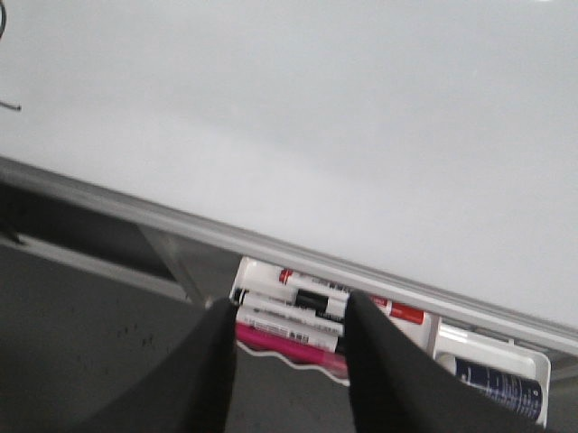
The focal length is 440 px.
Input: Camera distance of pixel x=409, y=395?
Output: 7.0 cm
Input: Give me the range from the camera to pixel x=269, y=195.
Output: 28.5 cm
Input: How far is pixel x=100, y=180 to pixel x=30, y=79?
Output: 7.6 cm
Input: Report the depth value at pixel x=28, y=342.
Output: 109.1 cm
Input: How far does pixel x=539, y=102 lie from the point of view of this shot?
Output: 21.5 cm
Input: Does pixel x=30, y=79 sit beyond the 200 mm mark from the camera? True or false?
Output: true
